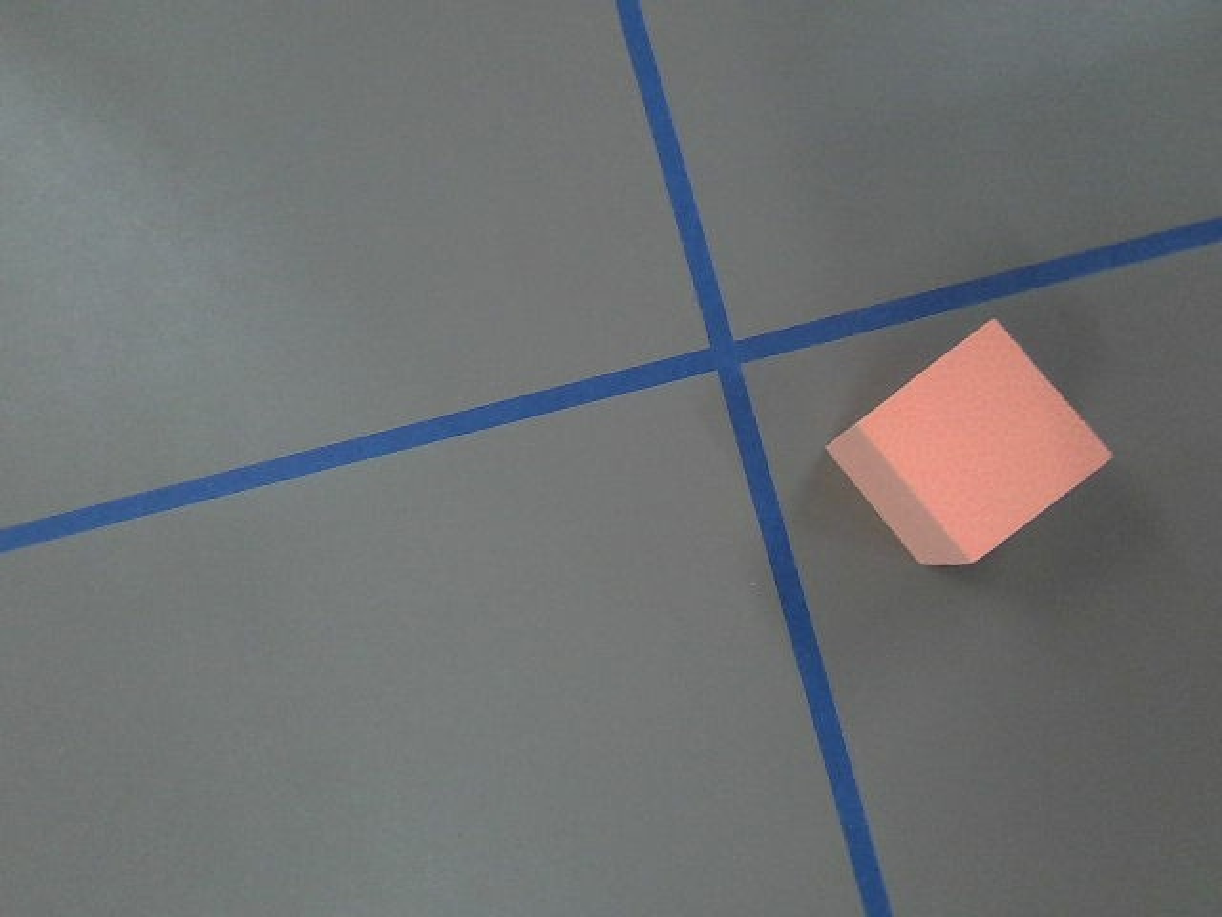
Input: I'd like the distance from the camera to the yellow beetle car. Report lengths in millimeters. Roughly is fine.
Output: not in this picture
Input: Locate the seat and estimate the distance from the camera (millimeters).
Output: not in the image
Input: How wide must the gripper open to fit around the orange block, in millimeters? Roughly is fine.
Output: around 79 millimeters
